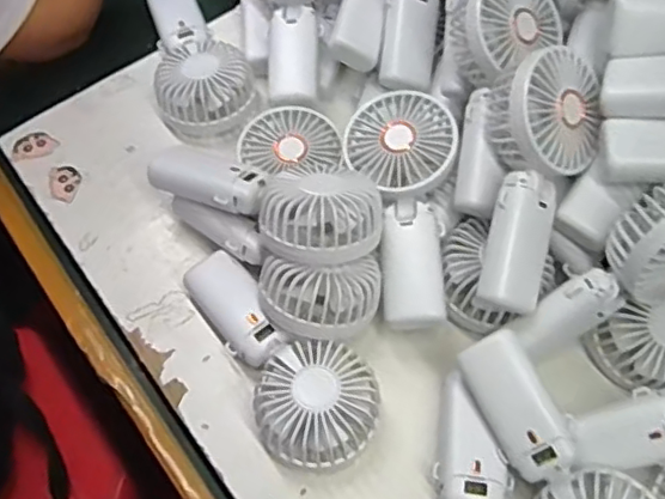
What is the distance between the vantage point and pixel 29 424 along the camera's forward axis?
0.77 m

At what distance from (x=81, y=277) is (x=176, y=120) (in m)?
0.16

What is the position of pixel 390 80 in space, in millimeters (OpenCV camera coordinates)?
(49, -143, 576)

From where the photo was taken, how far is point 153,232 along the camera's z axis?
566mm

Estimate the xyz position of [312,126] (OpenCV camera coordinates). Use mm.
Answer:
(-17, -104, 574)

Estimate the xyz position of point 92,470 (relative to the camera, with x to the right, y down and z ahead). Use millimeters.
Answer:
(-276, 254, 780)

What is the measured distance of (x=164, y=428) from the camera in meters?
0.51

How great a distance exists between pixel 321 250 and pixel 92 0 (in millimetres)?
394

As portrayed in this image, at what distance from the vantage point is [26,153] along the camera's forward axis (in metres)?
0.61

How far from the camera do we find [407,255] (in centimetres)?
49.3

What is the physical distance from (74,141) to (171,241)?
0.15 meters

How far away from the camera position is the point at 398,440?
0.48 m

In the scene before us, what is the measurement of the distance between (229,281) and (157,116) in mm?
196

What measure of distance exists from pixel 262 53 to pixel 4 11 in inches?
8.90

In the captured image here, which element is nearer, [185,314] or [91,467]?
[185,314]

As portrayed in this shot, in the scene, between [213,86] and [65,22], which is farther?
[65,22]

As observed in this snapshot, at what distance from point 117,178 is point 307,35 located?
209mm

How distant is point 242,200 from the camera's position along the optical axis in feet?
1.63

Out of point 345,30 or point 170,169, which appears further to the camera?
point 345,30

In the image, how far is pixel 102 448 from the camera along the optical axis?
2.598 feet

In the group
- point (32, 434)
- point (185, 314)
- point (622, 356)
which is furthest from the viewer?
point (32, 434)

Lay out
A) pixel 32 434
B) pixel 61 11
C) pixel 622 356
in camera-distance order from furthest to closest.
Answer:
pixel 32 434 > pixel 61 11 > pixel 622 356

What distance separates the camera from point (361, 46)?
0.58 metres
